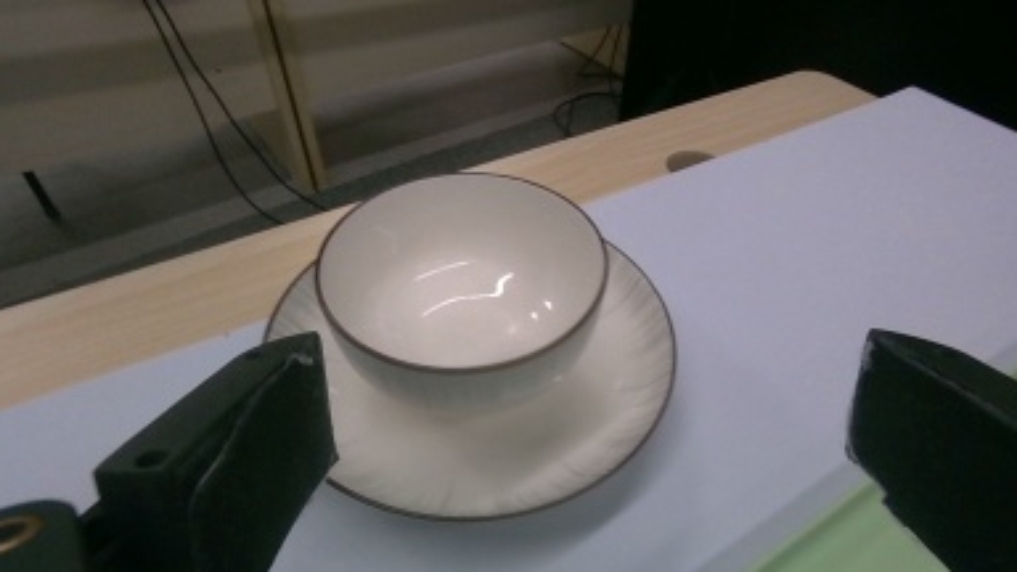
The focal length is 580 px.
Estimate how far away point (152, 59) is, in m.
1.07
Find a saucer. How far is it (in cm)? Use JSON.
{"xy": [430, 464], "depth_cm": 23.6}
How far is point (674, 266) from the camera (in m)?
0.34
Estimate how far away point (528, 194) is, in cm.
26.1
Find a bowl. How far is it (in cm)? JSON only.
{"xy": [462, 271], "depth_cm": 28.8}
